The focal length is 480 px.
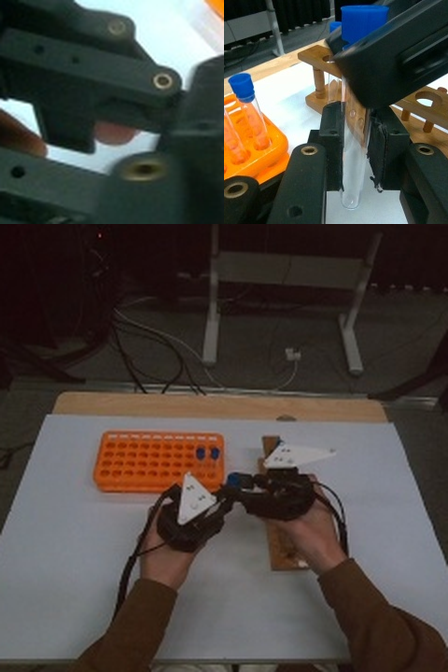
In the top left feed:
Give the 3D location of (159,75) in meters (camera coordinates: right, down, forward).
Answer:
(0.013, -0.010, 0.130)

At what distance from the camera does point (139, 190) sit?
0.07m

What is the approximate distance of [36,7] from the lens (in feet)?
0.46

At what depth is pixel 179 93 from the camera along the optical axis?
131mm

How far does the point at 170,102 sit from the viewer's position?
5.14 inches

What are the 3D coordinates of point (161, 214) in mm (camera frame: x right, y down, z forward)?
(6, 13, 61)

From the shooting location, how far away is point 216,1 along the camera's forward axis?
0.35 m

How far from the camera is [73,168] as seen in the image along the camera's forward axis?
0.11 m

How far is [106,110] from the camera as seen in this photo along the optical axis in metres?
0.14

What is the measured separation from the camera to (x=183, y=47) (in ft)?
1.18

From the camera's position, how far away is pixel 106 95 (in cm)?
13.3
